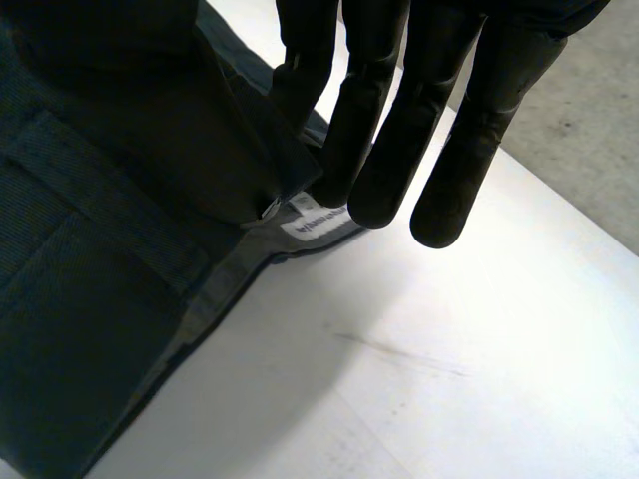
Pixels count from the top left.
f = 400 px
From this vantage point, how far off is the surface at [335, 395]? Round it. Roughly 17 centimetres.
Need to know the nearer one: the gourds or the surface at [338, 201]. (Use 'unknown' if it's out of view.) unknown
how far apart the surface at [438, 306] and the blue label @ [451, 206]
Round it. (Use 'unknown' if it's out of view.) unknown
From the viewpoint of this shot, is the surface at [213, 343] under 35 centimetres away? Yes.
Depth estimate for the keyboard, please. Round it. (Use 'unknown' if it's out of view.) unknown
